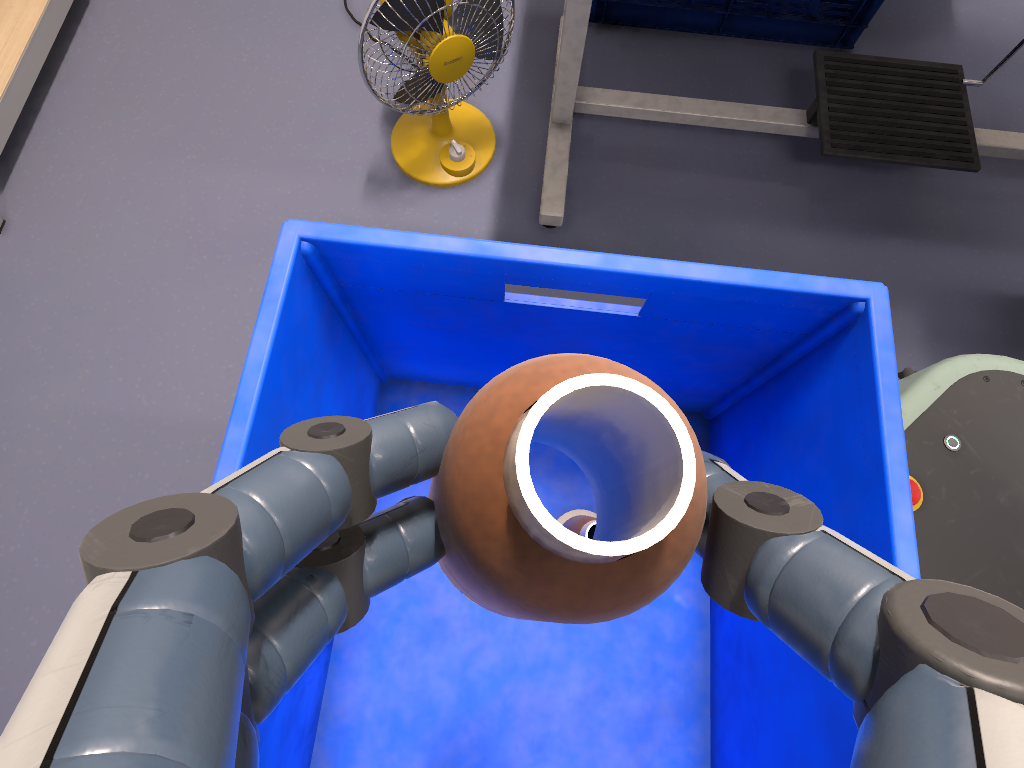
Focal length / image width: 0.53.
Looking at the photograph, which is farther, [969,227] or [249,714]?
[969,227]

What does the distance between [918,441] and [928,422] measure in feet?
0.10

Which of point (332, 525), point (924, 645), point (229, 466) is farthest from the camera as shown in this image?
point (229, 466)

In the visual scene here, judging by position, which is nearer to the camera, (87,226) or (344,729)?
(344,729)

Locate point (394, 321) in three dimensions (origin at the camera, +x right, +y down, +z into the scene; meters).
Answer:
(-0.100, -0.053, 0.477)

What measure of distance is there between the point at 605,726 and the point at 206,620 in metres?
0.57

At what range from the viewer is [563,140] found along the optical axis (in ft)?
3.54

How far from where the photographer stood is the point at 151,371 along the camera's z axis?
3.204ft

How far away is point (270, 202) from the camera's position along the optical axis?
1088 millimetres

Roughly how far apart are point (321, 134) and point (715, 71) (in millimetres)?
848

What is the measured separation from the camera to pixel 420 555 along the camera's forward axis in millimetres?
118

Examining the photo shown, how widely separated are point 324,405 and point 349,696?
292mm

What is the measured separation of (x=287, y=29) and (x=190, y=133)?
32.3 centimetres

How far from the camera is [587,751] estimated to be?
525mm

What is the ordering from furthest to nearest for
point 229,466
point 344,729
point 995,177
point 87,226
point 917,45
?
point 917,45 > point 995,177 > point 87,226 > point 344,729 > point 229,466

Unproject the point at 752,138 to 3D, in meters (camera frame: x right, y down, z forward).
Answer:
(0.498, -0.509, 1.166)

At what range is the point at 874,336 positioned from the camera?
352mm

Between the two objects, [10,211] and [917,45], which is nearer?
[10,211]

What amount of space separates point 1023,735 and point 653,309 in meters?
0.36

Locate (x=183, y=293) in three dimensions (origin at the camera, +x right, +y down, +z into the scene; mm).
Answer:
(-598, -165, 1024)

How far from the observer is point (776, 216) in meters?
1.11

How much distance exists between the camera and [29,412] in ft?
3.11

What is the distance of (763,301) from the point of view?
14.84 inches
